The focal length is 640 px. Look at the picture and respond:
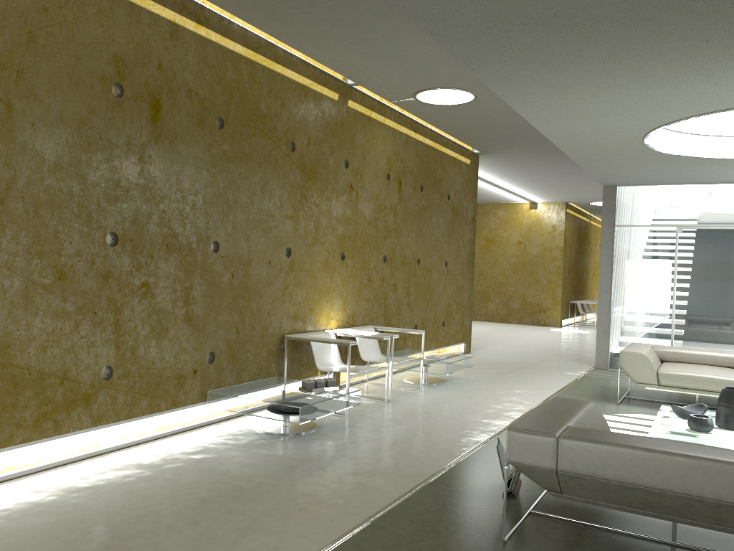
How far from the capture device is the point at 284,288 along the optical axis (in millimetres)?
5991

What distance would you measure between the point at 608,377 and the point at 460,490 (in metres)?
5.39

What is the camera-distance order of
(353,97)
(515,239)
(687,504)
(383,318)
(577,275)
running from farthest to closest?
(577,275) → (515,239) → (383,318) → (353,97) → (687,504)

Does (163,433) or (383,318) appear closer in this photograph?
(163,433)

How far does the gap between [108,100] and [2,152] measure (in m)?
0.84

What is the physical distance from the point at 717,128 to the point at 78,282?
6.41 meters

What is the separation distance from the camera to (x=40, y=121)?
379cm

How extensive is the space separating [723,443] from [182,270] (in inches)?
162

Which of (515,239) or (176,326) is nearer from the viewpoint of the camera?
(176,326)

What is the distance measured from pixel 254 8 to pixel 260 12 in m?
0.07

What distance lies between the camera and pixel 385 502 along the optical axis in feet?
11.9

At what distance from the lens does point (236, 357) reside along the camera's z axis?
17.8 ft

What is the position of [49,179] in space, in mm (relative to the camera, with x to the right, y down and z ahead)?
(-1927, -580, 3854)

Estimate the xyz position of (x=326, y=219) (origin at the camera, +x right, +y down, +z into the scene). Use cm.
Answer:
(-42, -58, 658)

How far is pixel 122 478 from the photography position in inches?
151

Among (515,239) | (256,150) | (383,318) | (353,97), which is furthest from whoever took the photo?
(515,239)

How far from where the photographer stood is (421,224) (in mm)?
8690

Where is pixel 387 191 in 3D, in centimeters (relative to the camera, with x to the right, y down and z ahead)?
(25, -103, 776)

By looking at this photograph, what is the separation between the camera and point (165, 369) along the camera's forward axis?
4736 mm

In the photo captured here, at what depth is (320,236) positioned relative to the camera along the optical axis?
6.50 metres

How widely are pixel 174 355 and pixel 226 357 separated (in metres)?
0.60

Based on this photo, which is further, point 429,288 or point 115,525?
point 429,288

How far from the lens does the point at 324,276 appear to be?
6.59 metres
